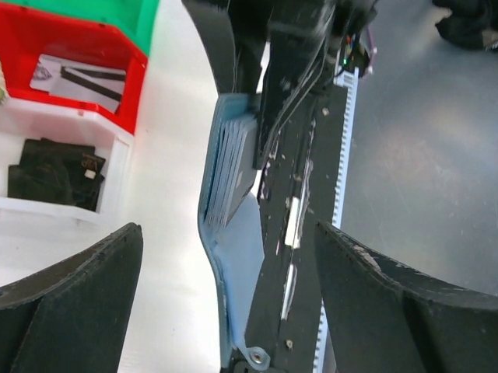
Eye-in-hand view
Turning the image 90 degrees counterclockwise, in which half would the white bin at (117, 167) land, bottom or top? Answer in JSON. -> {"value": "bottom"}
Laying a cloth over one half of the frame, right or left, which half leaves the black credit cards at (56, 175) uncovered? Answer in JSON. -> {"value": "right"}
